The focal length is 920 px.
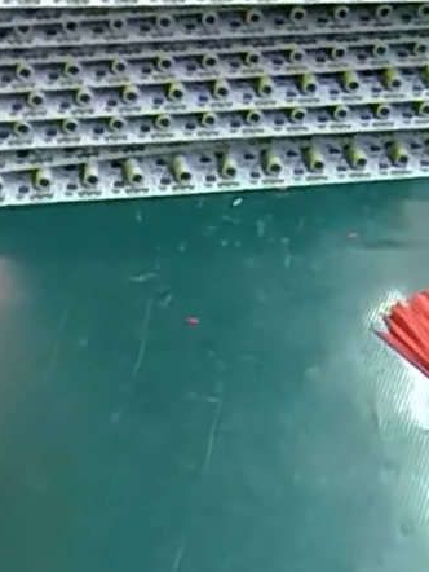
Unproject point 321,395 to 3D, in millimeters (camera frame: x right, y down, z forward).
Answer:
(42, 43, 360)

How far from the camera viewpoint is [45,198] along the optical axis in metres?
0.445

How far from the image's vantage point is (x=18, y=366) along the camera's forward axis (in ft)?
1.218

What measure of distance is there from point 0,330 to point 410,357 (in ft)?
0.554

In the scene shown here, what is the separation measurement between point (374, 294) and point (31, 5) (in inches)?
8.23

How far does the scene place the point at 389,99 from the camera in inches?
18.23

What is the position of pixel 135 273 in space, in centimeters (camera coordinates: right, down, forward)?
(-3.4, -0.5, 40.4)

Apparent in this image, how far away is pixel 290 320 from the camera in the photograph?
0.394 m

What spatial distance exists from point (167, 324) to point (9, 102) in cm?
14.4

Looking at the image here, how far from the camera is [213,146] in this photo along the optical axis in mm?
463

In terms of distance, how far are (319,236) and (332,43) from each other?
10.7 cm

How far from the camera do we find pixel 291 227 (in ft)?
1.414

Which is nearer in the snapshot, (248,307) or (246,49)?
(248,307)

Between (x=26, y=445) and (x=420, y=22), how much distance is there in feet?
0.944

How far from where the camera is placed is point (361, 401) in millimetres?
357

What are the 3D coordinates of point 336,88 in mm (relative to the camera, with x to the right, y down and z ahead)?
(62, -100, 463)

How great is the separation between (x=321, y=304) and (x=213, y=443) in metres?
0.092

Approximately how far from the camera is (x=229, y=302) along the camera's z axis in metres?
0.399

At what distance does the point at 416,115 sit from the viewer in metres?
0.466

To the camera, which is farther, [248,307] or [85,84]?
[85,84]
